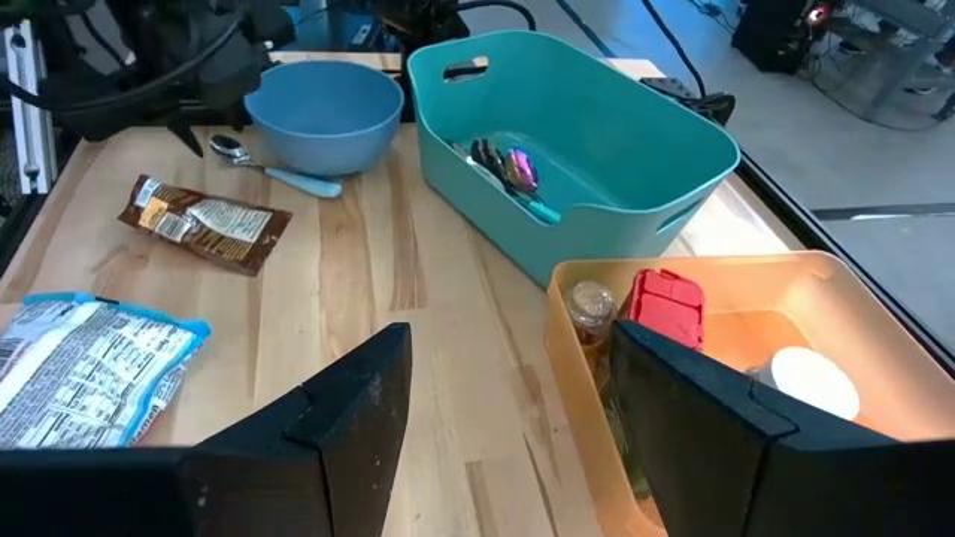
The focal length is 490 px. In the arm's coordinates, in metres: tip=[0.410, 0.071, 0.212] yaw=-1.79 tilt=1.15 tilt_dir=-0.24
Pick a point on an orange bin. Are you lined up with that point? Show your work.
Orange bin: at (791, 299)
Going straight down, the gripper lands: below the picture
Error right in the picture: about 0.281 m
Error up in the picture: about 0.218 m
Picture right, in the arm's axes = (cos(yaw), sin(yaw)) = (cos(-1.79), sin(-1.79)) = (-0.217, -0.976)
Picture up, in the arm's axes = (-sin(yaw), cos(yaw)) = (0.976, -0.217)
Move = error right * picture right + error up * picture up = 0.281 * (-0.217, -0.976) + 0.218 * (0.976, -0.217) = (0.152, -0.322) m
Target = tip + move = (0.410, 0.071) + (0.152, -0.322) = (0.562, -0.251) m
Length of the move = sqrt(0.152^2 + (-0.322)^2) = 0.356 m
Lined up (within 0.02 m)? 0.356 >= 0.02, so no
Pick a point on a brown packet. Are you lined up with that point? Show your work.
Brown packet: at (227, 230)
Going straight down, the gripper lands: below the picture
Error right in the picture: about -0.213 m
Error up in the picture: about 0.252 m
Picture right, in the arm's axes = (cos(yaw), sin(yaw)) = (cos(-1.79), sin(-1.79)) = (-0.217, -0.976)
Picture up, in the arm's axes = (-sin(yaw), cos(yaw)) = (0.976, -0.217)
Move = error right * picture right + error up * picture up = -0.213 * (-0.217, -0.976) + 0.252 * (0.976, -0.217) = (0.292, 0.153) m
Target = tip + move = (0.410, 0.071) + (0.292, 0.153) = (0.702, 0.224) m
Length of the move = sqrt(0.292^2 + 0.153^2) = 0.330 m
Lined up (within 0.02 m)? 0.330 >= 0.02, so no
